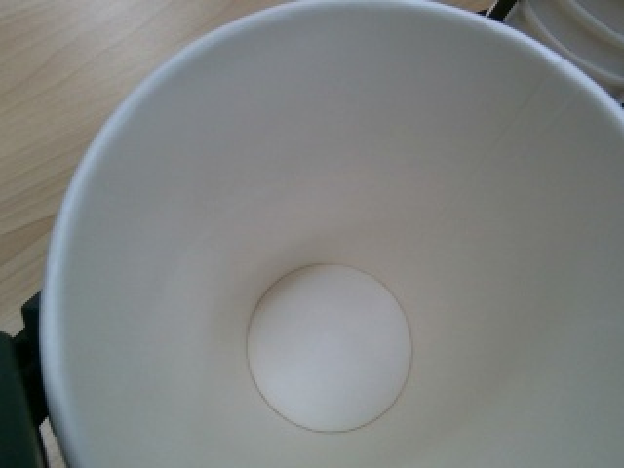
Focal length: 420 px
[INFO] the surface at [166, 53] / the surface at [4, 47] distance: 3 in
